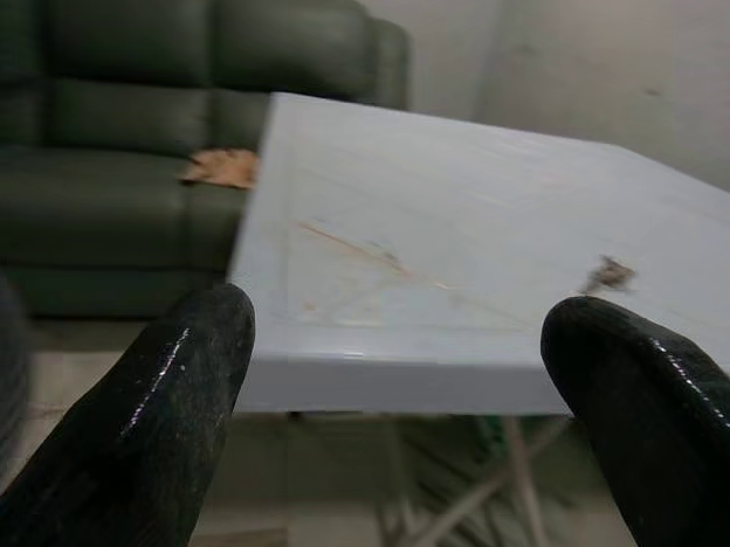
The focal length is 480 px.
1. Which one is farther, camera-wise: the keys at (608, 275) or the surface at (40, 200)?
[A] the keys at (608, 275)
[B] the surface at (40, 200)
[B]
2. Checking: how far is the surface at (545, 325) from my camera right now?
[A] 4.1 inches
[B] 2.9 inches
[A]
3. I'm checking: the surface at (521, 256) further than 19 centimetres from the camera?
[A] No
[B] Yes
[B]
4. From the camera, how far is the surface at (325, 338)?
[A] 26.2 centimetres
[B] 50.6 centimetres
[A]
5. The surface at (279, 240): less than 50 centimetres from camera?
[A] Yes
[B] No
[A]
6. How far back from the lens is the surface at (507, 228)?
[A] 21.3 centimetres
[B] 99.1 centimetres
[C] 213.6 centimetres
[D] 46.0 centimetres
[D]
